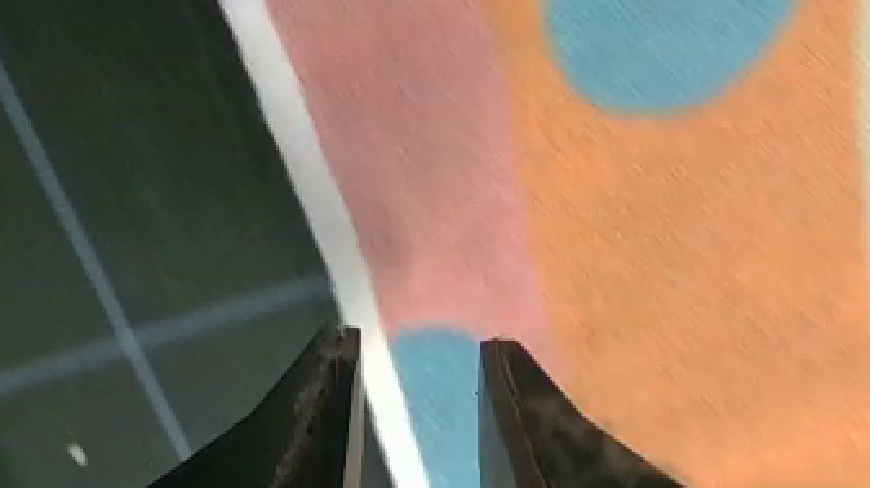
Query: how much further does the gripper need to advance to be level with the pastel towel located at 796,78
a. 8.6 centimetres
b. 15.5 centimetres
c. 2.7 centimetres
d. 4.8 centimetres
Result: d
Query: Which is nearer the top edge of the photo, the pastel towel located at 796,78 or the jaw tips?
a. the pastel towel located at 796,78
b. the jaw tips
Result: a
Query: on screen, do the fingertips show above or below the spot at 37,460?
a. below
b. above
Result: b
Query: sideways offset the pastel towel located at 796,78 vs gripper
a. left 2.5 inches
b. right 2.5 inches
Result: b
